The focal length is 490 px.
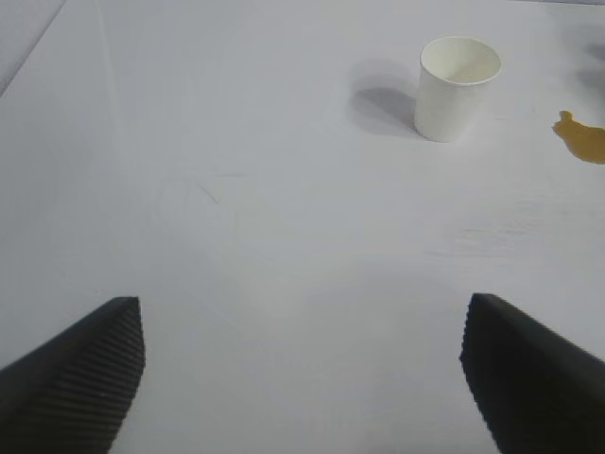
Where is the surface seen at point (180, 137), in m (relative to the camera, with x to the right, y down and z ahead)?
(-0.132, -0.079, 0.504)

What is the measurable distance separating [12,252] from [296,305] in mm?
247

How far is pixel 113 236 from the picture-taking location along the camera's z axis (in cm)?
43.0

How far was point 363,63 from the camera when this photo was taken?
58.4 centimetres

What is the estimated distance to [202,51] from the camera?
0.589 metres

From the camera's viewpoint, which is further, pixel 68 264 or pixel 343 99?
pixel 343 99

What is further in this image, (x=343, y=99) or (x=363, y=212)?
(x=343, y=99)

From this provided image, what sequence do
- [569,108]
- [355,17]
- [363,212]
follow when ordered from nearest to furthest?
1. [363,212]
2. [569,108]
3. [355,17]

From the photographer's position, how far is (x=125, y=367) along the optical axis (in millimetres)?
110

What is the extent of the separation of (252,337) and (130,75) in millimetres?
351

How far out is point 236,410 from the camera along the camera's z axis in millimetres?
344

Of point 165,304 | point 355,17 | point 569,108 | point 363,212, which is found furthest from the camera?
point 355,17

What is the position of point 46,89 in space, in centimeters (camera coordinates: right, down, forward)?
(-28.8, -13.7, 54.2)

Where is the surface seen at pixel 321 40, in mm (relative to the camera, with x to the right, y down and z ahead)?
(17, -217, 610)

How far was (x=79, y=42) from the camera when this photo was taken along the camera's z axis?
1.946ft

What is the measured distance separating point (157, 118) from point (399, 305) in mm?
318

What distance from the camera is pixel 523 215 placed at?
1.484 ft

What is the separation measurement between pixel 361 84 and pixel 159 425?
1.325 feet

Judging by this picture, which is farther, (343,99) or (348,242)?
(343,99)

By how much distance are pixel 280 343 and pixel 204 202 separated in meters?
0.155

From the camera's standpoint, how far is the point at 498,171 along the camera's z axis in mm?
485

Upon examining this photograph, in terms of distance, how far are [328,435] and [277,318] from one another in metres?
0.094

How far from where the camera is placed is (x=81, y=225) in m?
0.436
